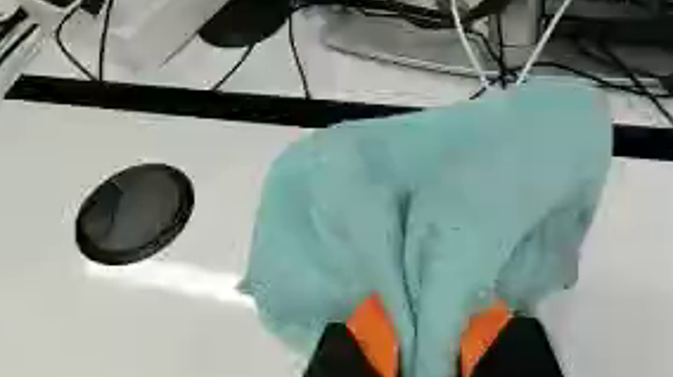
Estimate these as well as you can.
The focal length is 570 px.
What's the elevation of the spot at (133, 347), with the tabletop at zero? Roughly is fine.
~0 inches

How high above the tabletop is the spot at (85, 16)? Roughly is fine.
~2 inches

